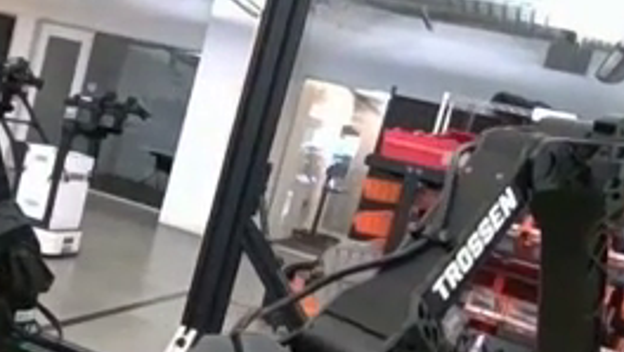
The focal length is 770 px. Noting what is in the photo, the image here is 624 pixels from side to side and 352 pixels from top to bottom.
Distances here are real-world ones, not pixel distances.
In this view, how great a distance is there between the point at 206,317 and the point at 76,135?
375.2 cm

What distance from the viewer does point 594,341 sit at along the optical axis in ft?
2.199

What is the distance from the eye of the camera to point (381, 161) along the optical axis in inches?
107.78

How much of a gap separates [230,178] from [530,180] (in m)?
0.303

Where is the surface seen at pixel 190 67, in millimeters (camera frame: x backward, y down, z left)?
(-4957, -704, 803)

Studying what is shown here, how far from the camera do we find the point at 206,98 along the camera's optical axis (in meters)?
4.867

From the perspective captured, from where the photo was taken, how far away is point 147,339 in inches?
130.46

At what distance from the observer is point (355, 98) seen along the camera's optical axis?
4.875 meters

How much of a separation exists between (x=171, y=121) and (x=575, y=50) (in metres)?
2.375

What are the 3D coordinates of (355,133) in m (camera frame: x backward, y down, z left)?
(-4.852, -0.253, -0.237)

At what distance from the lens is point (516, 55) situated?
4.719m

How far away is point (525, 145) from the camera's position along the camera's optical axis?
1.838ft

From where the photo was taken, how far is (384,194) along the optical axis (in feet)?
8.926

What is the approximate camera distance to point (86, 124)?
4323 mm

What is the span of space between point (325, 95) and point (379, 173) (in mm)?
2235

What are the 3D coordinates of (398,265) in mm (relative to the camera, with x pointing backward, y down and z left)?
(-527, 61, -54)
